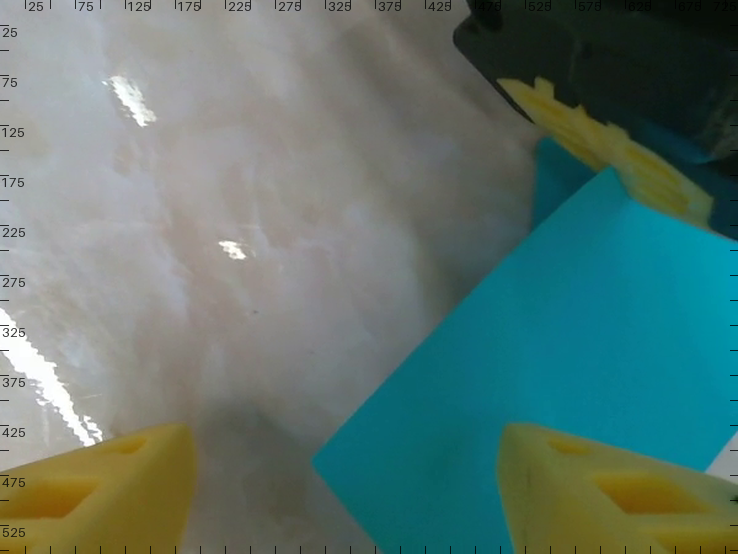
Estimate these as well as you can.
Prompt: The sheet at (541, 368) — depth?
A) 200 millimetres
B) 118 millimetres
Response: B) 118 millimetres

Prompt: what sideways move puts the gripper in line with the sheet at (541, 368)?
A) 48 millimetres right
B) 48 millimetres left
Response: A) 48 millimetres right

